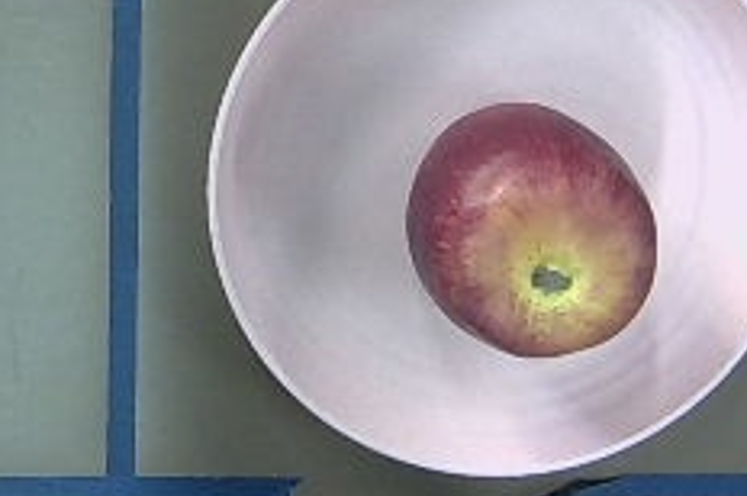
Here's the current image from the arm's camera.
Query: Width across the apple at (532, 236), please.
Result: Roughly 7.9 cm.
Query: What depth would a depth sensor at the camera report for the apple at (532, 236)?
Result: Roughly 43.9 cm.
